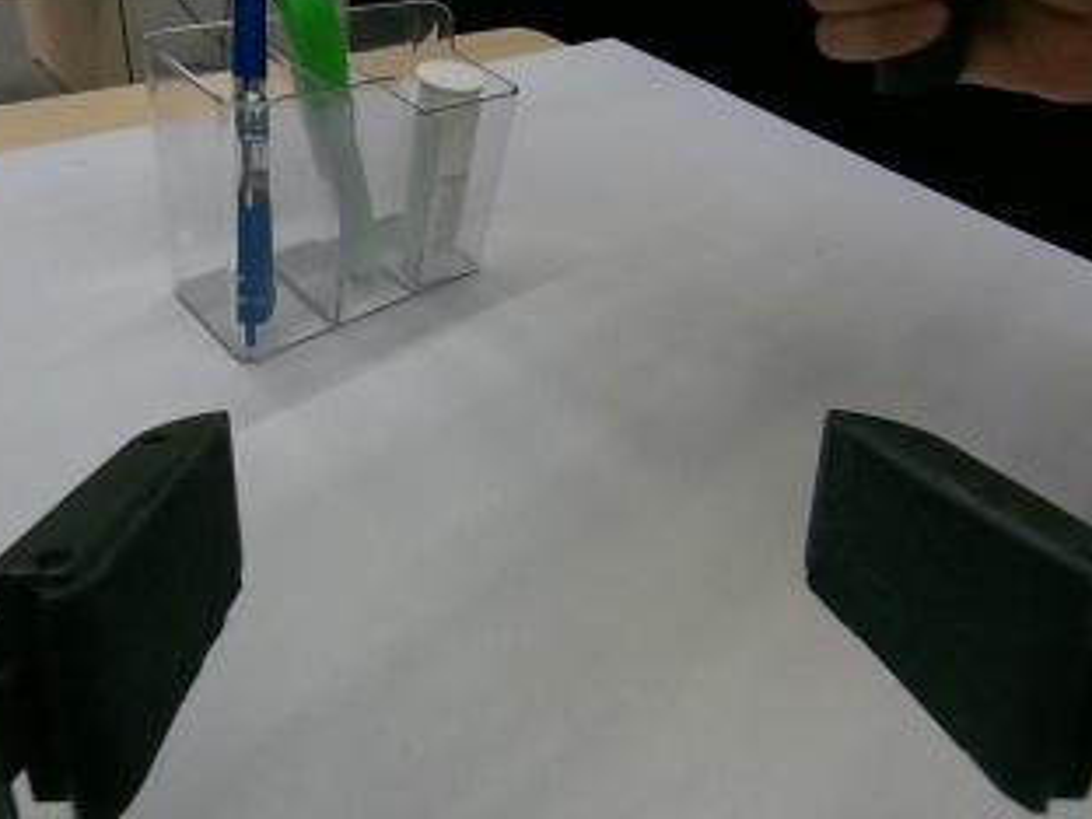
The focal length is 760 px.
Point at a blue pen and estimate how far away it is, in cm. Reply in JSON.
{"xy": [250, 110], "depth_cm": 21.9}
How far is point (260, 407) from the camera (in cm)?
27.0
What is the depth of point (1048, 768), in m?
0.067
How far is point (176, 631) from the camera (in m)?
0.080
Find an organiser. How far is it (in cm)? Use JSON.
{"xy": [386, 141], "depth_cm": 26.1}
